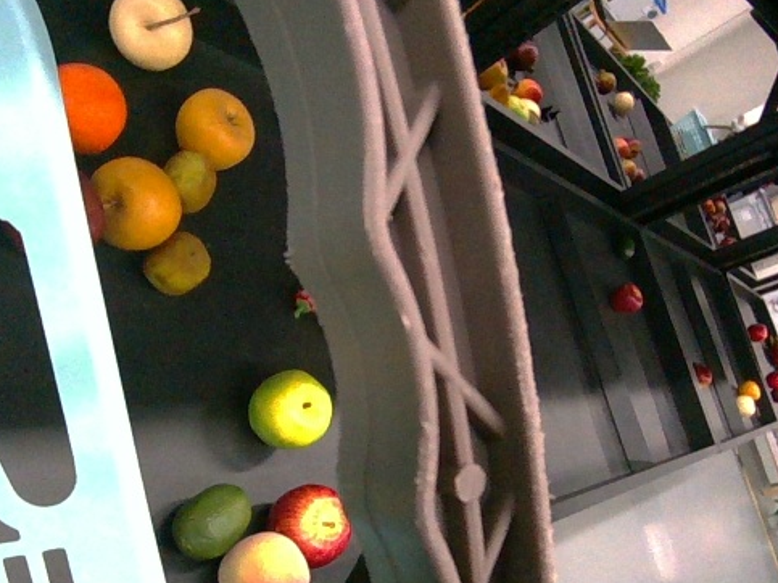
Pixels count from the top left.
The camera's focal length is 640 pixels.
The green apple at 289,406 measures 8 centimetres across.
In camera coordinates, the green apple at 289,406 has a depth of 62 centimetres.
